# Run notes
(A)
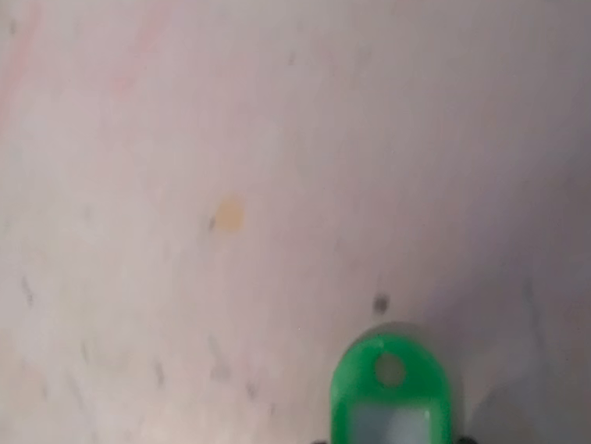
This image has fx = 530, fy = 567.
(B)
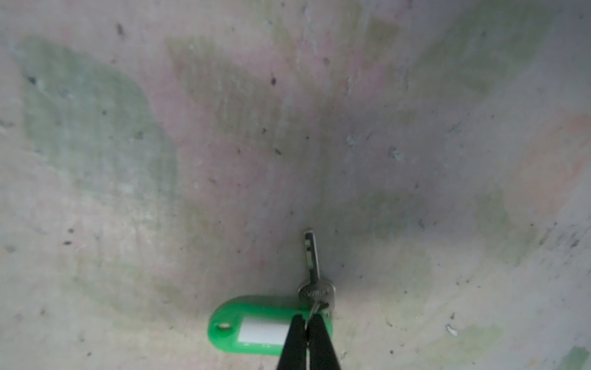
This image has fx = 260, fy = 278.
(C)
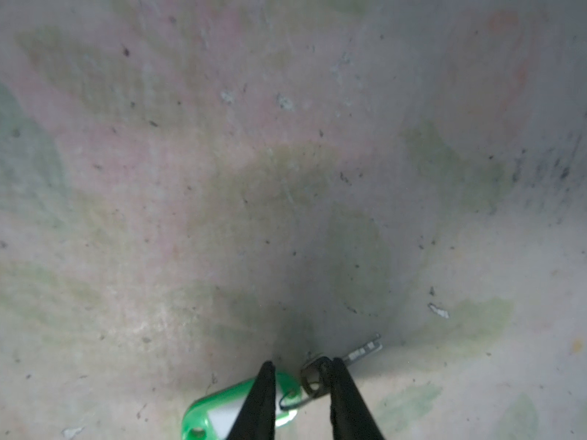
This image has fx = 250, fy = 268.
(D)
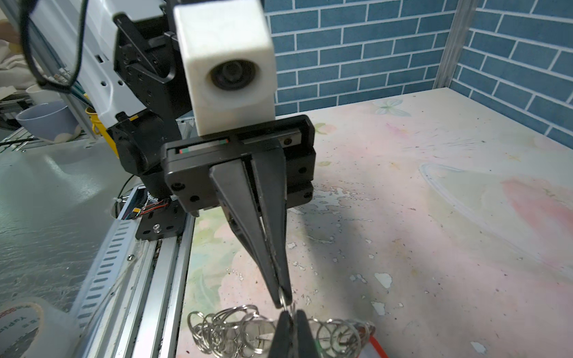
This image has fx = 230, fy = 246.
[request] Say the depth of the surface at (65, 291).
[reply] Close to 12.0 in.
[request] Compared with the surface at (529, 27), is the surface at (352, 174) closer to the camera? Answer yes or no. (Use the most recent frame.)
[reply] Yes.
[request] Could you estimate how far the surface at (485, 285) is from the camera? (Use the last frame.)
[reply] The depth is 10.3 in.
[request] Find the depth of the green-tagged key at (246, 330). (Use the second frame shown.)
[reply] Close to 3.9 in.
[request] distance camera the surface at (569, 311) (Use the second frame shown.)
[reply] Estimated at 5.7 in.
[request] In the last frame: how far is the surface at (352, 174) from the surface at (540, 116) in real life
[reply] It's about 18.0 in.
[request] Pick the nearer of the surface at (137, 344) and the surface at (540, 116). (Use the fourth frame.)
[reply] It's the surface at (137, 344).
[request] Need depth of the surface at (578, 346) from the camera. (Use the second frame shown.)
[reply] 6.4 in or so.
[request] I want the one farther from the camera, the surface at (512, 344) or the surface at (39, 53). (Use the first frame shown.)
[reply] It would be the surface at (39, 53).
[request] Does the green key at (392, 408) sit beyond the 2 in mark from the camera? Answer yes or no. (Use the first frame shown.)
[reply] Yes.
